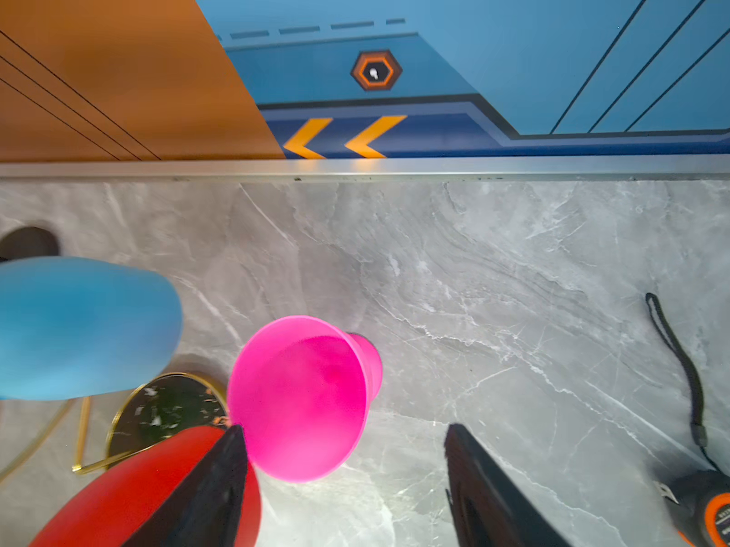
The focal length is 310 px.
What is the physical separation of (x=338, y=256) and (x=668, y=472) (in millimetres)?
355

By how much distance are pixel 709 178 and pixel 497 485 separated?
1.469ft

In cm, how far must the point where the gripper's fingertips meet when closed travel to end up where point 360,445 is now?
25.3

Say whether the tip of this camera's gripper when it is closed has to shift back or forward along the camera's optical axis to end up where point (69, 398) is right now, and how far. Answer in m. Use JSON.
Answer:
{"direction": "forward", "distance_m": 0.068}

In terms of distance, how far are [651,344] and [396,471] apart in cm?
27.0

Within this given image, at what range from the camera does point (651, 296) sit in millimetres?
309

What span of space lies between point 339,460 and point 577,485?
256mm

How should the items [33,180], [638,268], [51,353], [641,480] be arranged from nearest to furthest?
[51,353] < [641,480] < [638,268] < [33,180]

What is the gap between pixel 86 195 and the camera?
42.0 cm

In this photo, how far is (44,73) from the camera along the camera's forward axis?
0.296 metres

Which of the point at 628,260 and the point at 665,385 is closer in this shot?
the point at 665,385

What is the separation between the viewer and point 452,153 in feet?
1.288

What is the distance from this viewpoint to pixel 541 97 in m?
0.302

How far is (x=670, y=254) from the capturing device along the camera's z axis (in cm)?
32.7

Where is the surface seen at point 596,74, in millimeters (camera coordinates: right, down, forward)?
(200, -162, 276)

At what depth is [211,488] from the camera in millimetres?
71

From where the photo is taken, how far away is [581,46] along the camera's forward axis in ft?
0.827

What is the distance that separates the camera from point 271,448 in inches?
7.11

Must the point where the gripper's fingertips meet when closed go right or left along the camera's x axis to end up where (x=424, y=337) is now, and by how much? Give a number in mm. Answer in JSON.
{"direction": "right", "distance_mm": 69}

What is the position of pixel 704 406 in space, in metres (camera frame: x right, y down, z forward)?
(0.299, 0.110, 0.294)

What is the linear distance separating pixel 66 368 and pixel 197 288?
23.4cm

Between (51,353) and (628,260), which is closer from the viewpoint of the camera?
(51,353)

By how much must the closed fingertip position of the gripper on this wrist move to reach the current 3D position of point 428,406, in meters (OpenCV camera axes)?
(0.070, 0.079, 0.224)

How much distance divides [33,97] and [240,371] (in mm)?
428

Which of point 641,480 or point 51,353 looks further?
point 641,480

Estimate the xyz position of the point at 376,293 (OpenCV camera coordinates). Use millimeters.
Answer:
(12, 21, 349)

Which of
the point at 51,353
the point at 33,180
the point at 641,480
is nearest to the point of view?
the point at 51,353
